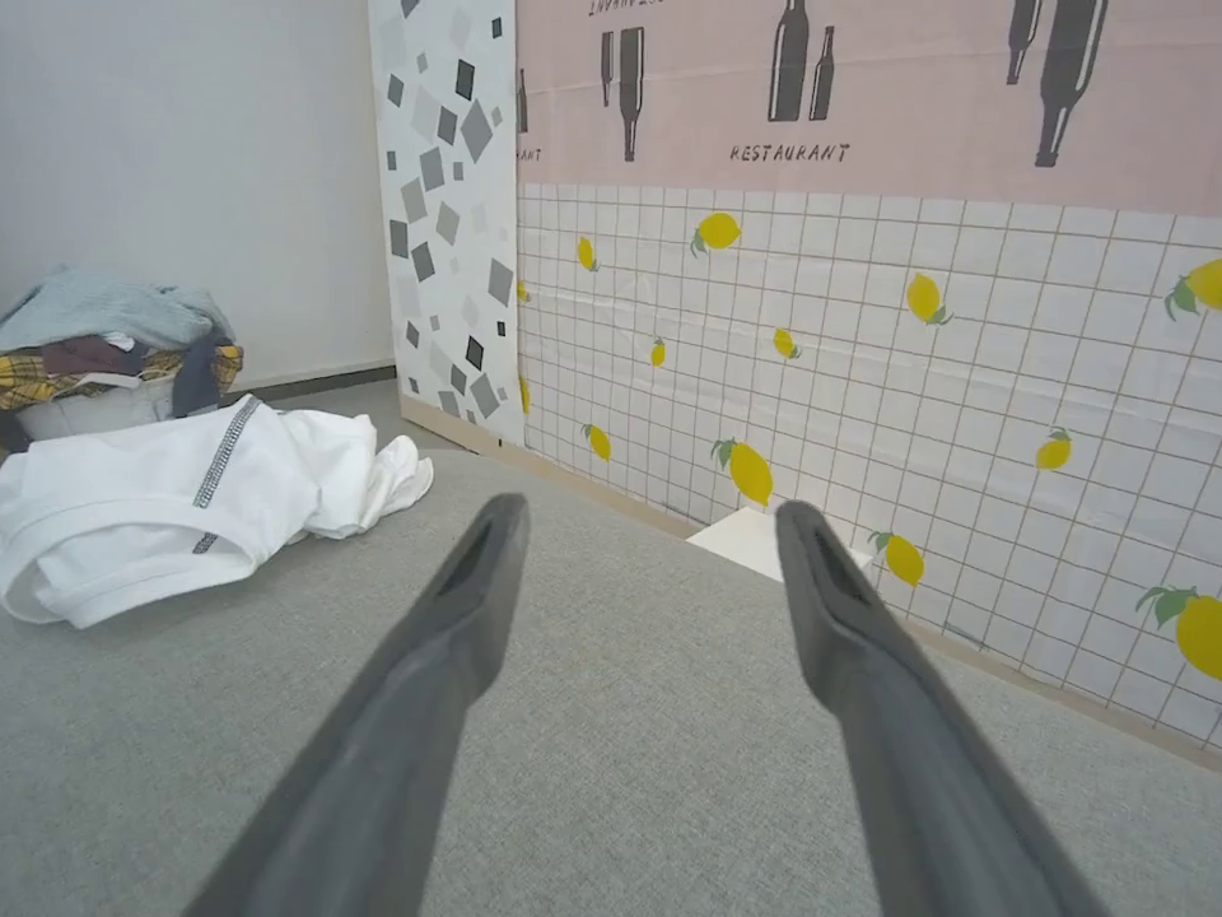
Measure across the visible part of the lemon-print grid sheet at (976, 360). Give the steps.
Physical span ≈ 55.2 cm
Edges: (955, 637), (989, 202)
Span in the image = √((989 - 955)² + (637 - 202)²) = 436 px
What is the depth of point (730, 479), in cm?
104.3
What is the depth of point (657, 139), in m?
0.959
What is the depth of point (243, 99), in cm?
158.1
